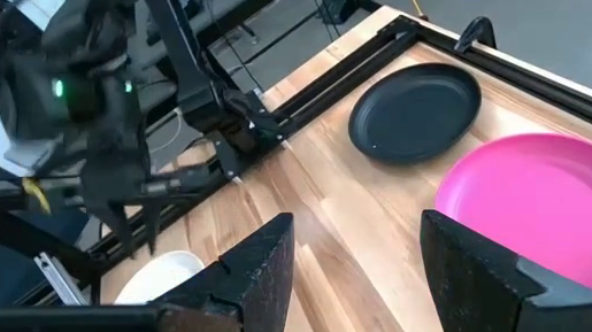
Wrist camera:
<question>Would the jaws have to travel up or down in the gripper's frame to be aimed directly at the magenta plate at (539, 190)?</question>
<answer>Down</answer>
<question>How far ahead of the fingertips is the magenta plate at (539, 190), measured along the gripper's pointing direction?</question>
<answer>About 283 mm</answer>
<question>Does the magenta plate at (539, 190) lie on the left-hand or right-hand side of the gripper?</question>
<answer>Right</answer>
